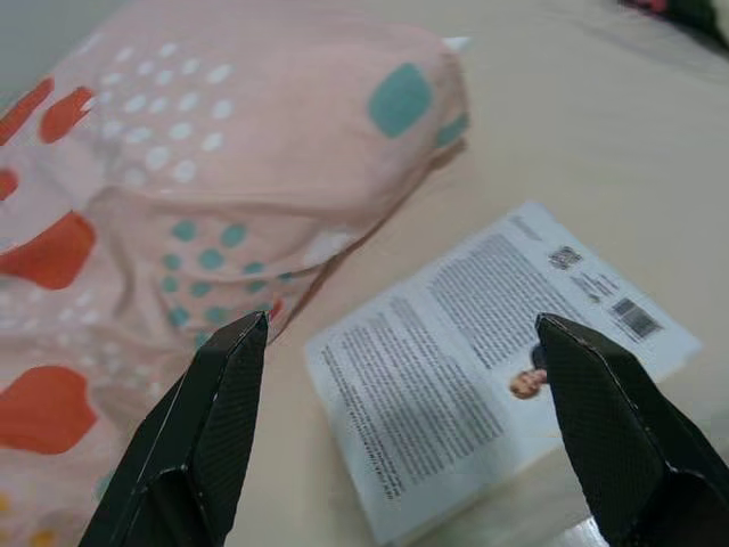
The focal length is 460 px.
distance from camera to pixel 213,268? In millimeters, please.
approximately 297 millimeters
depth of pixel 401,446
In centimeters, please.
approximately 27.2 centimeters
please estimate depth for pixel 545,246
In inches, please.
approximately 12.2 inches
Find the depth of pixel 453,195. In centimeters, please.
approximately 37.1 centimeters
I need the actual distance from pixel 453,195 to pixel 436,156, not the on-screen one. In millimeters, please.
approximately 45 millimeters
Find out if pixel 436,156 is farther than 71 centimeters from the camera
no
